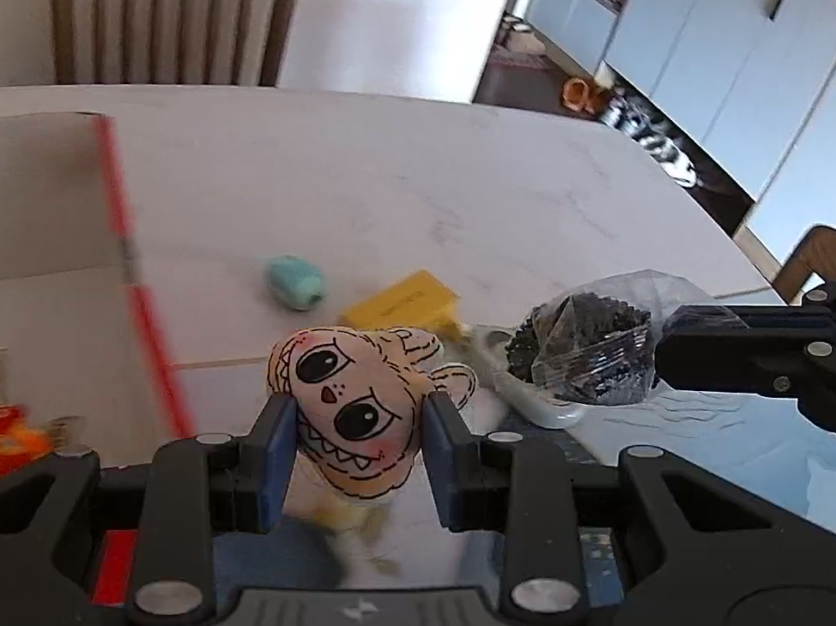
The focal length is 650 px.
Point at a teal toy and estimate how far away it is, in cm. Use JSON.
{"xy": [294, 282], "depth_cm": 37.5}
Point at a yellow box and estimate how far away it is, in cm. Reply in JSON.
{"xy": [408, 303], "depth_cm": 36.6}
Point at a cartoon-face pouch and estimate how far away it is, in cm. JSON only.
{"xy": [357, 405], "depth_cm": 15.2}
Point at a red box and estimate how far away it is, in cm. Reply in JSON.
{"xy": [147, 302], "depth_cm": 22.7}
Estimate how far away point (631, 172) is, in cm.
62.5
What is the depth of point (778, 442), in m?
0.39
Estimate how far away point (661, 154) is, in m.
2.29
